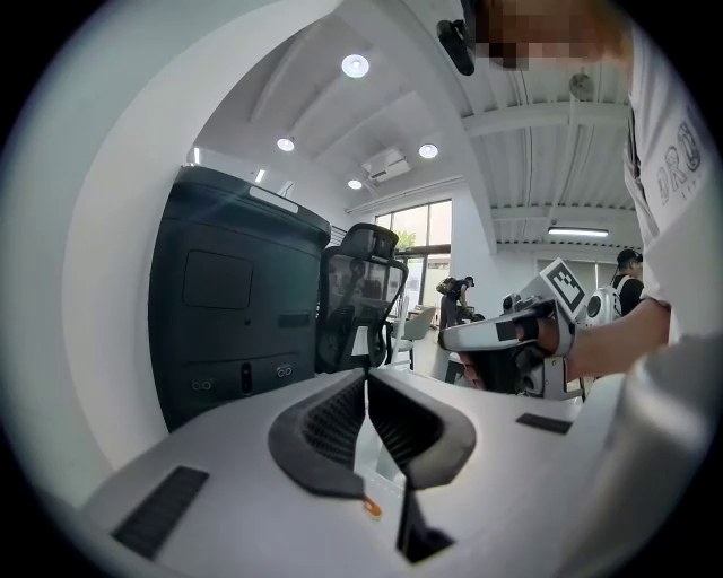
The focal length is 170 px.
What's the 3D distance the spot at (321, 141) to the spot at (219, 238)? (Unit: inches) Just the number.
209.3
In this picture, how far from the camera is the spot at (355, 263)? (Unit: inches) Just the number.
30.9
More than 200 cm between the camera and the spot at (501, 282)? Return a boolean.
true
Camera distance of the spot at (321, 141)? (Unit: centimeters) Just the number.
380.2
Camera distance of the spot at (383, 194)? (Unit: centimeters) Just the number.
542.6
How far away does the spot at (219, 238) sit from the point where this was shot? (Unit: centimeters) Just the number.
31.1
